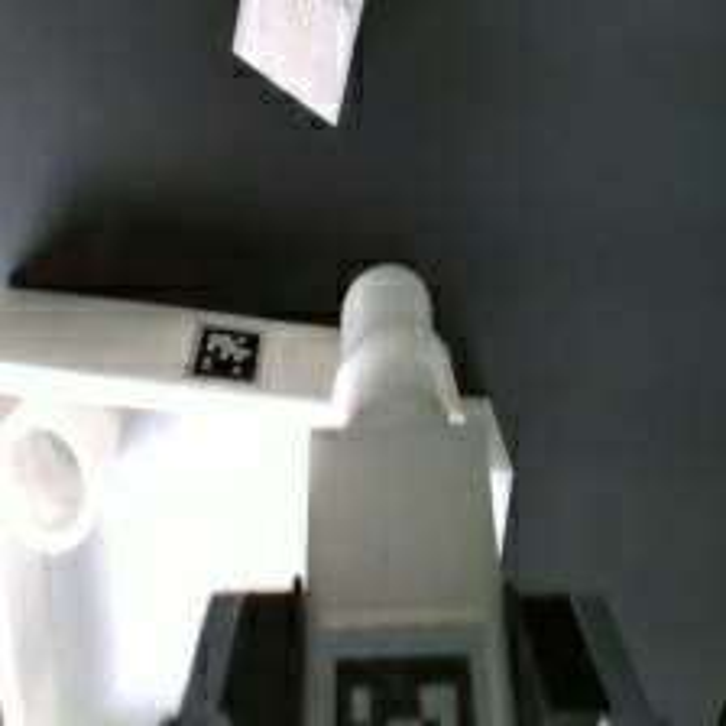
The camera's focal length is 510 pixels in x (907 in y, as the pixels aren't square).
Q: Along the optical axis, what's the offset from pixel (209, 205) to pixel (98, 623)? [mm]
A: 37mm
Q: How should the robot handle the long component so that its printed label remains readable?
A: Avoid covering or scraping the label.
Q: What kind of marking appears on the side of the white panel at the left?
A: A black-and-white square fiducial marker.
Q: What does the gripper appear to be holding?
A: A white part with a rounded tip.
